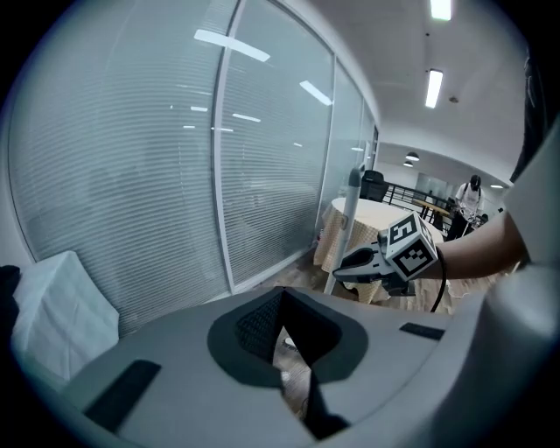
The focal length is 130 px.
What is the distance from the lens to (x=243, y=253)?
0.945m

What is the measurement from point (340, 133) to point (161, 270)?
2.002 metres

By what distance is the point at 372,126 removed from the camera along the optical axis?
2101 mm

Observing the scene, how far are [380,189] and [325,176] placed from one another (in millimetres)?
863

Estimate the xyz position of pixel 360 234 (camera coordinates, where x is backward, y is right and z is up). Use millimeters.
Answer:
(-745, 482, -67)

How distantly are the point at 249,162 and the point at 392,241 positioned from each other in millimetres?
759

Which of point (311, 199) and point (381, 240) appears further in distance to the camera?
point (311, 199)

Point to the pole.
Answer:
[350, 220]

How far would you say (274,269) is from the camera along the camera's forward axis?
1288 mm

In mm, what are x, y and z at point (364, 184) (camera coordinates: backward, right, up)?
(-1669, 1177, 556)

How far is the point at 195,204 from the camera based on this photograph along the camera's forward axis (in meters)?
0.598

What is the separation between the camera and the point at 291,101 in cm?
72.0

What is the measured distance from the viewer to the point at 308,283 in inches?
47.18

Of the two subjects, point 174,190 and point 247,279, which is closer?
point 174,190

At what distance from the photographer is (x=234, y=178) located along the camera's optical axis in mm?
694

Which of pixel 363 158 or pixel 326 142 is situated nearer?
pixel 326 142

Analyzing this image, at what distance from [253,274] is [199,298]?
48.3cm

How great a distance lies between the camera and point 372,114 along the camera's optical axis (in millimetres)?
1889
